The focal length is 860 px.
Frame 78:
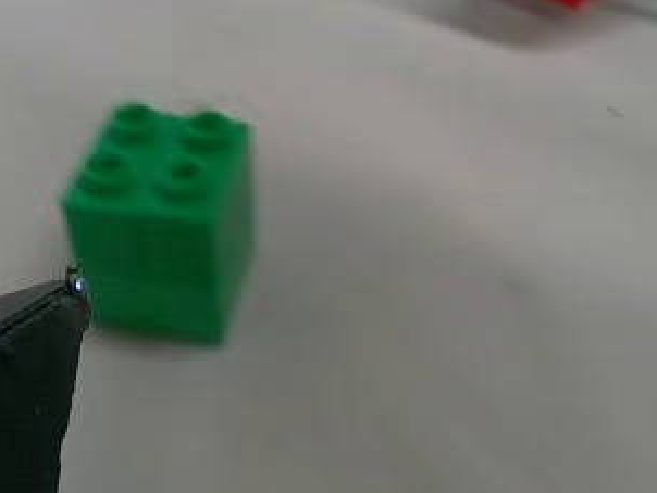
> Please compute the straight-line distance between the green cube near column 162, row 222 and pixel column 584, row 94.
0.153 m
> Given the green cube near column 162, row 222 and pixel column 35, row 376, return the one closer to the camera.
pixel column 35, row 376
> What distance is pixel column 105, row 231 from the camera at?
0.159 m
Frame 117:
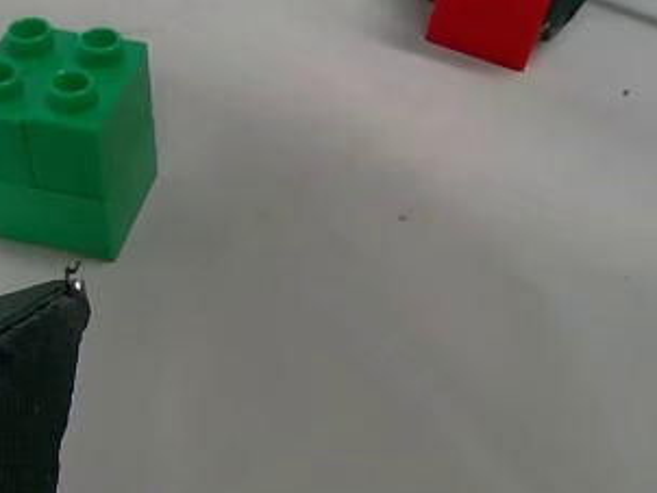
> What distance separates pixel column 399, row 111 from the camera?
0.236 m
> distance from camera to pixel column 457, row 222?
0.208 m
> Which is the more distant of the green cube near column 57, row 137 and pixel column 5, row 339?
the green cube near column 57, row 137
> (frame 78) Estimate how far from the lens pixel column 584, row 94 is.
0.258 m
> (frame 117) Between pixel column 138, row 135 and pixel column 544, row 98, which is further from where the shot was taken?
pixel column 544, row 98
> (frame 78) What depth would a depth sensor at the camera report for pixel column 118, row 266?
0.166 m
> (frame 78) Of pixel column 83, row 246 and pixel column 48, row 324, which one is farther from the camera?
pixel column 83, row 246
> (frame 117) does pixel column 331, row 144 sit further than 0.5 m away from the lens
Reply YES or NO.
NO
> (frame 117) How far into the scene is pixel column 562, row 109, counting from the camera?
0.244 m
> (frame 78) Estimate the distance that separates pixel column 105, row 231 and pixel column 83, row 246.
0.007 m
